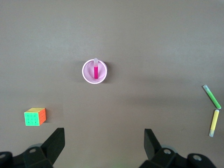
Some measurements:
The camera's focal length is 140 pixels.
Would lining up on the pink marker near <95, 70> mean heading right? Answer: no
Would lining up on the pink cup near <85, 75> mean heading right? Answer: no
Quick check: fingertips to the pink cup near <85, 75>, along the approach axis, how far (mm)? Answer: Projected onto the approach axis, the distance from the fingertips to the pink cup near <85, 75> comes to 366 mm.
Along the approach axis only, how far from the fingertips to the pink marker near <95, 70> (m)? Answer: Along the gripper's pointing direction, the pink marker near <95, 70> lies ahead of the fingertips by 0.365 m.
